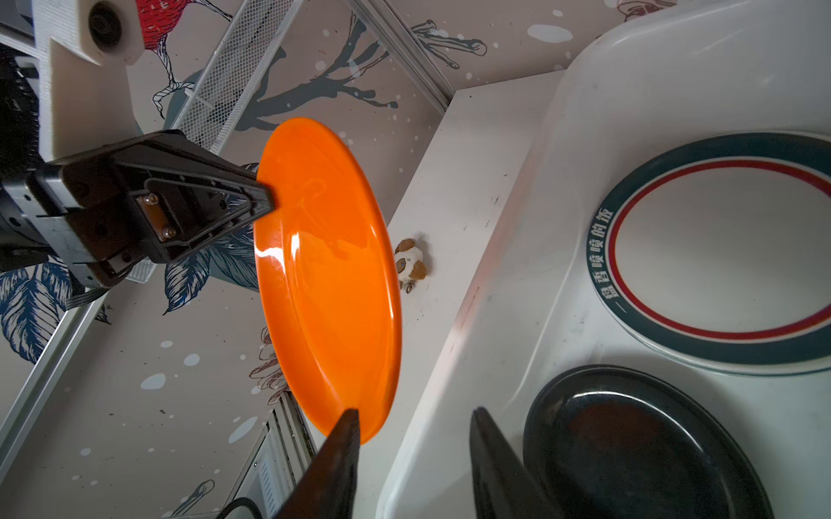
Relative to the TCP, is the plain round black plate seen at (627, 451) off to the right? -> yes
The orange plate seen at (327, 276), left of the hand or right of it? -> left
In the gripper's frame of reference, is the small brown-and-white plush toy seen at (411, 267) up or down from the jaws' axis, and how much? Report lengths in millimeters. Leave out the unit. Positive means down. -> 143
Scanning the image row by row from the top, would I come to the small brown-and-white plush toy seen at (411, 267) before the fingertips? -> yes
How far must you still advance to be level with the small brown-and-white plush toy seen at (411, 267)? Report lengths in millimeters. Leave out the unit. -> 353
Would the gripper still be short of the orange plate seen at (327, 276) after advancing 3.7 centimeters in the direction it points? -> yes
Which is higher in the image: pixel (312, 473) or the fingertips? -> the fingertips
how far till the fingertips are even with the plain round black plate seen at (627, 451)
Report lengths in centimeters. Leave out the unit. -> 8.1
